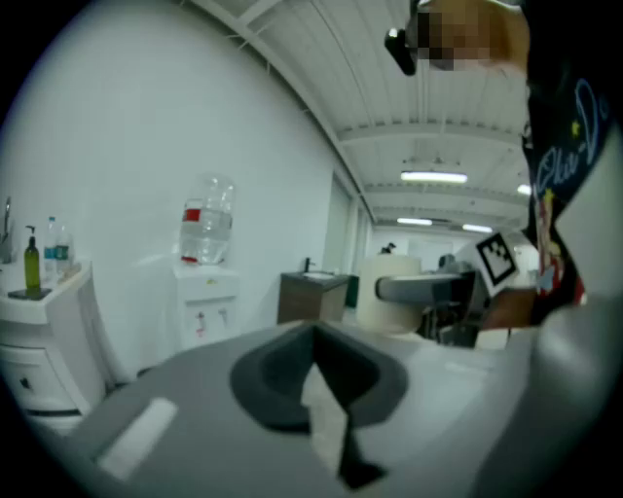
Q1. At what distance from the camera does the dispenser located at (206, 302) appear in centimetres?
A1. That's 52.4 centimeters.

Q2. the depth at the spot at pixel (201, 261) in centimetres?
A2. The spot at pixel (201, 261) sits about 55.8 centimeters away.

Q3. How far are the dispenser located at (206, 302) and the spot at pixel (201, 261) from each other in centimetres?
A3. ~18.3 centimeters

